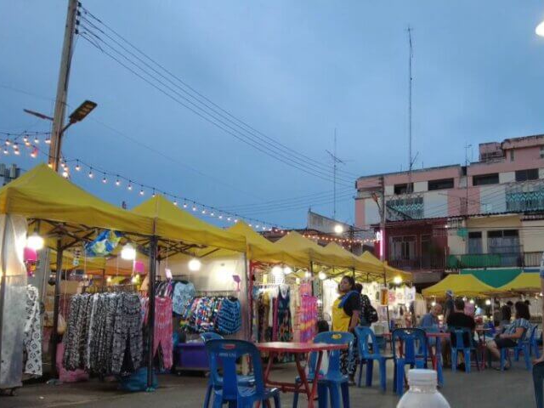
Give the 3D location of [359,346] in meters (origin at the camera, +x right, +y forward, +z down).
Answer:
(1.33, 8.52, 2.14)

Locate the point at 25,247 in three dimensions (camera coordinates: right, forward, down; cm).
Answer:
(-323, 775, 58)

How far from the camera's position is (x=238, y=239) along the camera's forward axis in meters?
9.92

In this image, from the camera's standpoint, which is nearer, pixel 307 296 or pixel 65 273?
pixel 307 296

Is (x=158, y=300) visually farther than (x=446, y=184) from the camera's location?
No

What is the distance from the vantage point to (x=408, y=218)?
35189 millimetres

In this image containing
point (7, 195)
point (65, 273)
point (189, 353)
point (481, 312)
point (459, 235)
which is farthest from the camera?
point (459, 235)

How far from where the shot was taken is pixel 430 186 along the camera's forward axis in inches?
1449

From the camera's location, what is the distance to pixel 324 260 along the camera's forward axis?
13.0m

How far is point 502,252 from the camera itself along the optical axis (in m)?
31.0

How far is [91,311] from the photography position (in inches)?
325

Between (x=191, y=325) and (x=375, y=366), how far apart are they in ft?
14.3

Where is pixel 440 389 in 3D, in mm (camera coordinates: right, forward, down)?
(2588, 8619, 2847)

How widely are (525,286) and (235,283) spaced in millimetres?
10949

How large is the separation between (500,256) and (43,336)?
1025 inches

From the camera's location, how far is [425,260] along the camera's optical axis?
33.4 metres

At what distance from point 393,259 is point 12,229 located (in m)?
29.9

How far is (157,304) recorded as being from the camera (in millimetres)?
8980

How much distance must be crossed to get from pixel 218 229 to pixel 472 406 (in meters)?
4.76

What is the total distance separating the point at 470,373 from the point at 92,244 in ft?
24.9

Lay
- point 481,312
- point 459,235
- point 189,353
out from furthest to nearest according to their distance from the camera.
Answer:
point 459,235 > point 481,312 > point 189,353

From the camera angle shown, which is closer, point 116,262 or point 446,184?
point 116,262

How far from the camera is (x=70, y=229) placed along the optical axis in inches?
385
